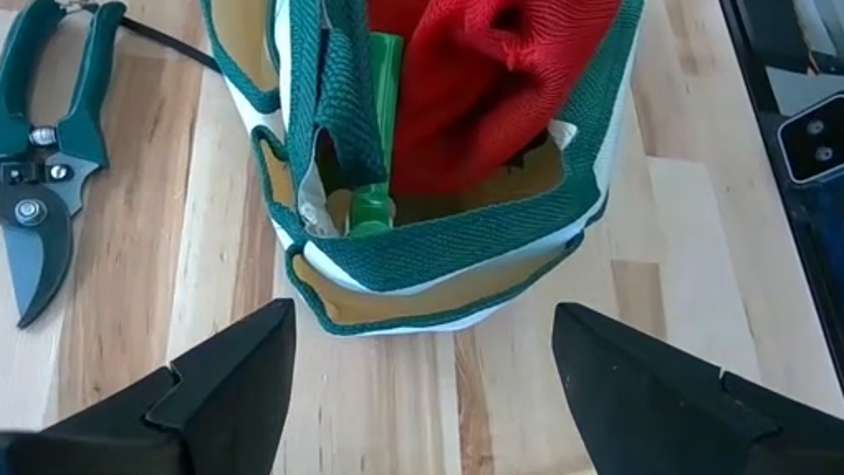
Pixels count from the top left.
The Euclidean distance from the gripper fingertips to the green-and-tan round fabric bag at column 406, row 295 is 4.0 cm.
